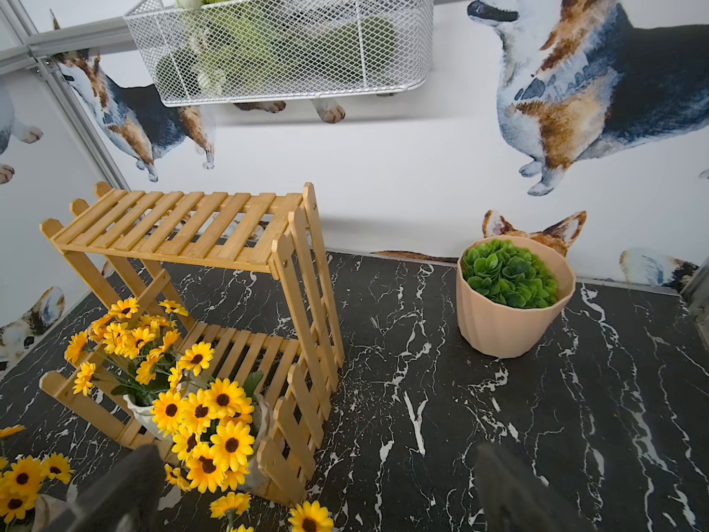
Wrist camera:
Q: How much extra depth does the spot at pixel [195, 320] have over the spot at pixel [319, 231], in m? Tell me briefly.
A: 0.246 metres.
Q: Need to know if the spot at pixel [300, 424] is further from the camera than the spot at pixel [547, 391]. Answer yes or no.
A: no
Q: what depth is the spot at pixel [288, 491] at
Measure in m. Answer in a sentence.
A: Its depth is about 0.331 metres.
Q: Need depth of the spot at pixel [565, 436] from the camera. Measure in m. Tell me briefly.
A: Looks like 0.421 metres.
